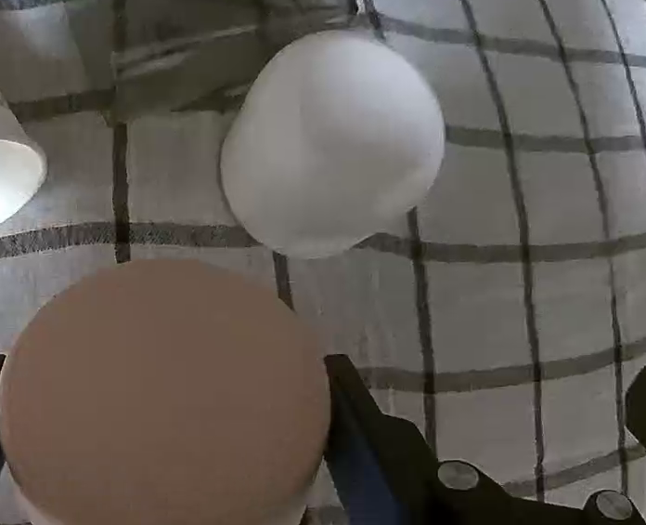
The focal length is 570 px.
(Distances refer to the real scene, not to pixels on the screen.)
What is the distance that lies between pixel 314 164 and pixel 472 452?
14.8cm

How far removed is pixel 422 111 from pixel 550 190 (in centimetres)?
12.7

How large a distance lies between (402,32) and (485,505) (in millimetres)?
223

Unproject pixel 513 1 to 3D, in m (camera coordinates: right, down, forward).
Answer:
(0.114, -0.138, 0.282)

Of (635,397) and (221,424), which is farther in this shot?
(635,397)

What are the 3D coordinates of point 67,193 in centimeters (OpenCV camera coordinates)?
(-9.2, -2.5, 19.1)

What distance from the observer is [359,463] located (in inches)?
3.79

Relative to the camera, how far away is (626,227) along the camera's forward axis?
28.2 centimetres

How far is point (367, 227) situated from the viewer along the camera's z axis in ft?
0.598

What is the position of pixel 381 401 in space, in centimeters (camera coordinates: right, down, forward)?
(2.5, 5.4, 22.0)

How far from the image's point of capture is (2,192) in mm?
169

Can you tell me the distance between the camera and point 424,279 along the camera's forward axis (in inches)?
9.21

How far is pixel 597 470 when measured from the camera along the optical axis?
25.5cm

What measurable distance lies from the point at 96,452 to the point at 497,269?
202 millimetres

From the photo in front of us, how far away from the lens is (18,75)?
0.621 feet

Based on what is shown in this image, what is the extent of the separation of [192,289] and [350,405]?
3.7cm

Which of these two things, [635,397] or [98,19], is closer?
[635,397]

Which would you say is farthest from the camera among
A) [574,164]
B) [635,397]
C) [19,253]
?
[574,164]

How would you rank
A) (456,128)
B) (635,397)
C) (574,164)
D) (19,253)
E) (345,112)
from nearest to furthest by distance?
(635,397)
(345,112)
(19,253)
(456,128)
(574,164)

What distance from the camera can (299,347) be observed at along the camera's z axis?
0.106 meters

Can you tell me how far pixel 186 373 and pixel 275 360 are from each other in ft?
0.055

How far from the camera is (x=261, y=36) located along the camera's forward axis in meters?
0.210
